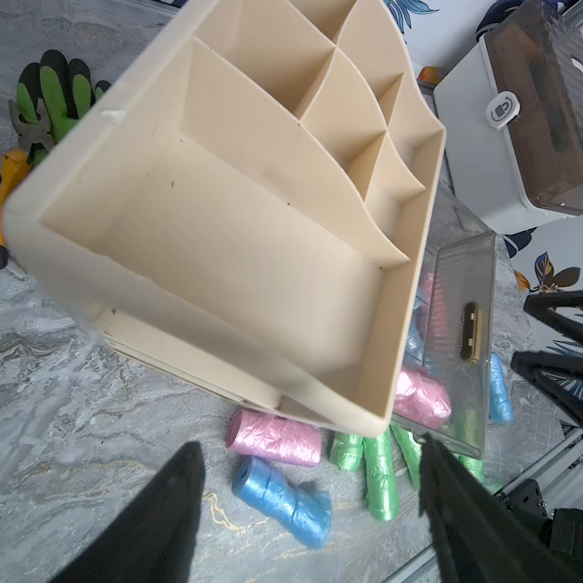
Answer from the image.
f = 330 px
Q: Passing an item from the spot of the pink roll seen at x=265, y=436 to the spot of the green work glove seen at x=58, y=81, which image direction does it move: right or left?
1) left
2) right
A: 1
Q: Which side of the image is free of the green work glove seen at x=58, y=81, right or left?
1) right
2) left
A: 1
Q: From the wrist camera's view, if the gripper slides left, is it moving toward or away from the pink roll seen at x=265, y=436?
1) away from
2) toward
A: 2
